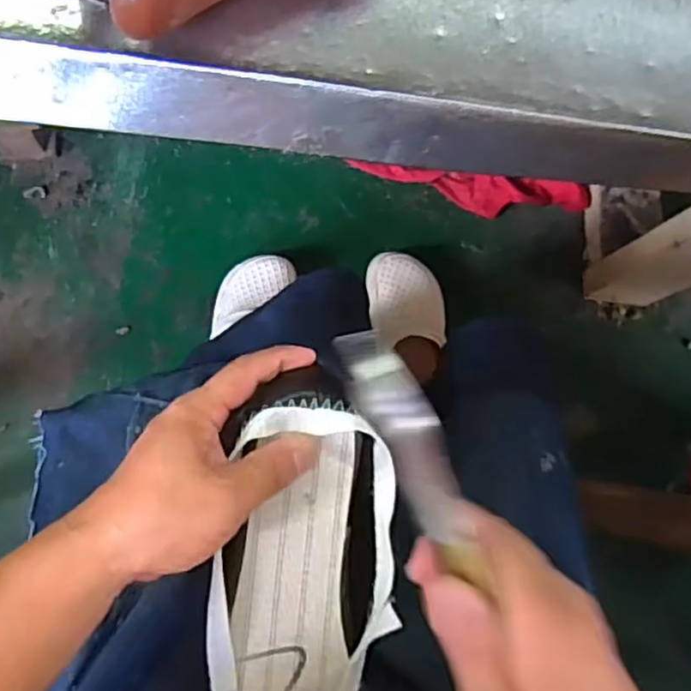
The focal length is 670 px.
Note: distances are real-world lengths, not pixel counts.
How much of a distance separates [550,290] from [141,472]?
919mm

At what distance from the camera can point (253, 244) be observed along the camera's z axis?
3.558ft

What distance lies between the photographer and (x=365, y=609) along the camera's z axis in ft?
1.324

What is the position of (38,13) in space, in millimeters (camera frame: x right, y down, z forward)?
(-180, -194, 353)

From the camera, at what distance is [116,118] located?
0.376 meters

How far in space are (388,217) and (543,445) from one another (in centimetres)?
65.1

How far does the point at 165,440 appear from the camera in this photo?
345 mm

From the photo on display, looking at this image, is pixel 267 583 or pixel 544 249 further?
pixel 544 249

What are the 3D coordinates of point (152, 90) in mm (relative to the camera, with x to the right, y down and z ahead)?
(-112, -148, 364)

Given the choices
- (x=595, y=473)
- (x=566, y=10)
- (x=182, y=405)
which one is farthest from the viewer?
(x=595, y=473)

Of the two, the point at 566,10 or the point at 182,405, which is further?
the point at 566,10

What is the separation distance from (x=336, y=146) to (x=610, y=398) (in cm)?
86.5

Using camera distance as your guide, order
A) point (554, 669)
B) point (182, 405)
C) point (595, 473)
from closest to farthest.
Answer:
point (554, 669)
point (182, 405)
point (595, 473)

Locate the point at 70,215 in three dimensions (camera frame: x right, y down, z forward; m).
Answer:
(-0.445, -0.211, 1.029)

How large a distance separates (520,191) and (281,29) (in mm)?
812

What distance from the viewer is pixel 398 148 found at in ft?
1.301

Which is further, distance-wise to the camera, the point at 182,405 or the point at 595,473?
the point at 595,473

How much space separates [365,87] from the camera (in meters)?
0.366

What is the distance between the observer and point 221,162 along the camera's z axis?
1081 millimetres

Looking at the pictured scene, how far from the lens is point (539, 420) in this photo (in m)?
0.557

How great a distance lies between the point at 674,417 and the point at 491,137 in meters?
0.885

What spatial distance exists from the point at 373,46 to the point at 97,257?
0.766 meters

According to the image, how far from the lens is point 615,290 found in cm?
106.8
